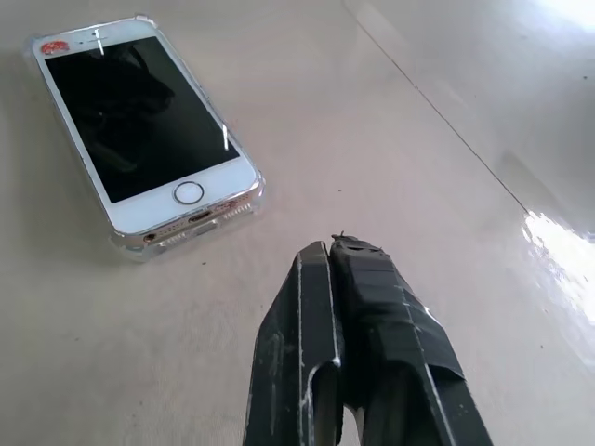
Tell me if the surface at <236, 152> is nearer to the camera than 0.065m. nope
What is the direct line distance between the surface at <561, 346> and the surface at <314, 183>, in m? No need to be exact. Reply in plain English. Going straight from the surface at <561, 346> to the surface at <314, 183> covers 0.12m.
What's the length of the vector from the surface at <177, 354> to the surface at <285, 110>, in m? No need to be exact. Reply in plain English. Going straight from the surface at <177, 354> to the surface at <285, 110> covers 0.12m.
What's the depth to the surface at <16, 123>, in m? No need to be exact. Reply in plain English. Along the camera's viewing axis, the surface at <16, 123> is 0.16m out.
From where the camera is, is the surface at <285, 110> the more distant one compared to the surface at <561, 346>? yep
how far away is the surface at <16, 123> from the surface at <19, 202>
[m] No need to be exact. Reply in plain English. Measured point to point, the surface at <19, 202> and the surface at <16, 123> are 0.04m apart.
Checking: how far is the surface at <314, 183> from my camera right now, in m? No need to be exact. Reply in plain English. The scene depth at the surface at <314, 183> is 0.17m.
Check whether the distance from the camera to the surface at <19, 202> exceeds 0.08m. yep
